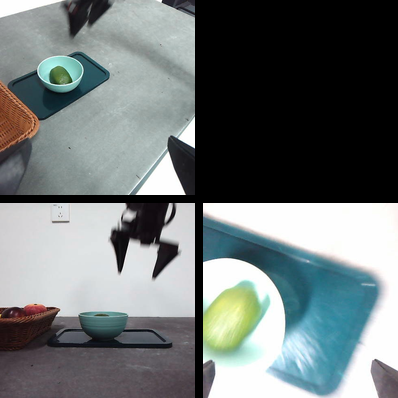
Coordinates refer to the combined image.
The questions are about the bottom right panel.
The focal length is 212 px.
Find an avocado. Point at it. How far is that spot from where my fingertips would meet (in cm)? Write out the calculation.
Where the fingertips would meet: at (294, 366), depth ≈ 12.3 cm
Avocado: at (231, 317), depth ≈ 21.2 cm
Ahead = object depth - fingertip depth = 21.2 - 12.3 = 8.9 cm
Right of the fingertips ≈ -6.3 cm
Down from the fingertips ≈ -2.7 cm
Straight-line distance = √(ahead² + right² + down²) = √(8.9² + (-6.3)² + (-2.7)²) = 11.2 cm
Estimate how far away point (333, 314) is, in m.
0.251
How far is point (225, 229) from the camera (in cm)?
24.7
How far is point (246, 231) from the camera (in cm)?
24.6
